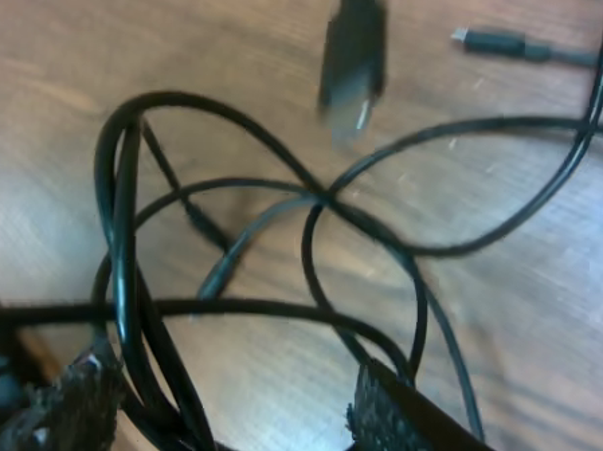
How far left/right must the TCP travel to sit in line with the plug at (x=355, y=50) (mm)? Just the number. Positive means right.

61

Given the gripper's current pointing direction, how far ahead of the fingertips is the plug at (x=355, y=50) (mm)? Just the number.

182

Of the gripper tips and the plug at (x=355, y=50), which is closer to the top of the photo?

the plug at (x=355, y=50)

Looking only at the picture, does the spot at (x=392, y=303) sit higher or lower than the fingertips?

higher

